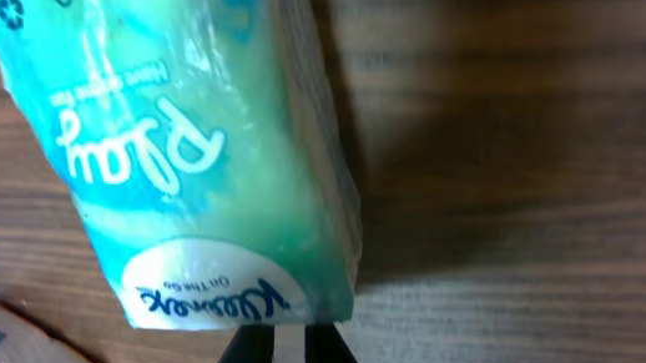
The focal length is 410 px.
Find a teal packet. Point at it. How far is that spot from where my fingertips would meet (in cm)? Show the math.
Where the fingertips would meet: at (298, 330), depth ≈ 9.5 cm
Teal packet: at (162, 70), depth ≈ 5.7 cm
Forward = object depth − fingertip depth = 5.7 − 9.5 = -3.8 cm
Right of the fingertips ≈ -1.9 cm
Down from the fingertips ≈ -5.1 cm
Straight-line distance = √(forward² + right² + down²) = √((-3.8)² + (-1.9)² + (-5.1)²) = 6.6 cm
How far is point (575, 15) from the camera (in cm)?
6.5
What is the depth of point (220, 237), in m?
0.06
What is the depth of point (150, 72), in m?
0.06
